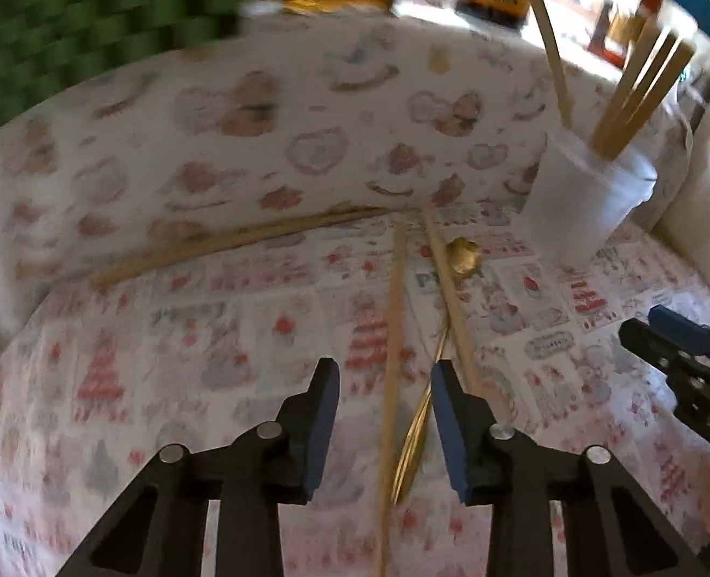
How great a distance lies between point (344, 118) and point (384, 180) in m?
0.06

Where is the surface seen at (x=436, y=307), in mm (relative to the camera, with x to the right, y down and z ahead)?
(51, 12, 205)

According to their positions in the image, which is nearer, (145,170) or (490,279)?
(145,170)

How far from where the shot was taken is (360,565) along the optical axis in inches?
4.50

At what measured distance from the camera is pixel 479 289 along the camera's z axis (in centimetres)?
21.5

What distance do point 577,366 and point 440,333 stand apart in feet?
0.33

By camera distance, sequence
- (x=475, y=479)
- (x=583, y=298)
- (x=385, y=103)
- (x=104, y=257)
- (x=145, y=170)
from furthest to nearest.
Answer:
(x=583, y=298) → (x=104, y=257) → (x=385, y=103) → (x=145, y=170) → (x=475, y=479)

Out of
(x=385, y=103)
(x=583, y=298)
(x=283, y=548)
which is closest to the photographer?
(x=283, y=548)

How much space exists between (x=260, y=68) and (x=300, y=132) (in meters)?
0.05

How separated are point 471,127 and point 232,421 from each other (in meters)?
0.23

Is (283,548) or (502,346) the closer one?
(283,548)

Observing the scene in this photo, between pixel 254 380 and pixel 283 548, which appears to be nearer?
pixel 283 548

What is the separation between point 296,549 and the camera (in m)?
0.12

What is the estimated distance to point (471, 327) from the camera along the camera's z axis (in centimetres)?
19.7

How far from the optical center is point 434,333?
193 millimetres

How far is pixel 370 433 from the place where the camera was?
0.16m

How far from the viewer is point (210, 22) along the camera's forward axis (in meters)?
0.10

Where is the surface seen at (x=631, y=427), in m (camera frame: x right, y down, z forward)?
(0.184, 0.097, 0.152)

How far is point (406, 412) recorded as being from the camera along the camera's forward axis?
0.536 ft

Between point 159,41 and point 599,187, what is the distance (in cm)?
25.9

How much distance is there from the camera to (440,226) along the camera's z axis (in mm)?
250

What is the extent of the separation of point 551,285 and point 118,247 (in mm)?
320

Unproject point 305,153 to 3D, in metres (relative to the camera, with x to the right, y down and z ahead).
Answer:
(-0.030, -0.079, 0.184)
